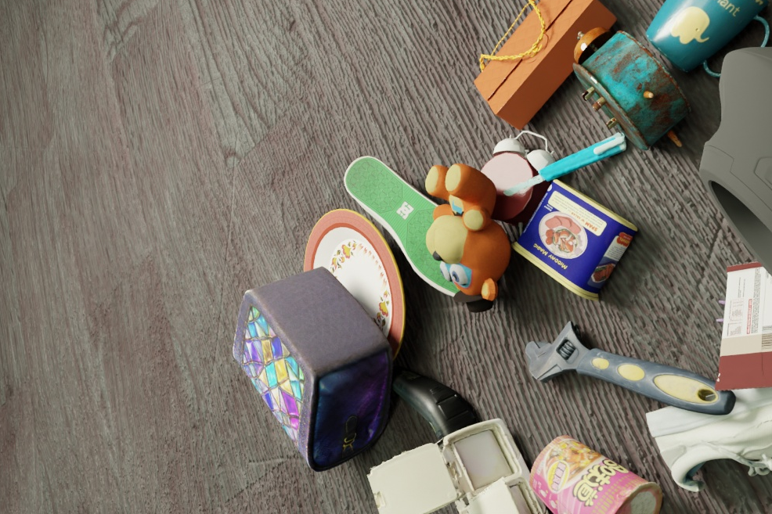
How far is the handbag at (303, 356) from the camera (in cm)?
94.3
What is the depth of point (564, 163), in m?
0.811
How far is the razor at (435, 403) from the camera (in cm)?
89.7
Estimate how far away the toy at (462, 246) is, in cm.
82.7
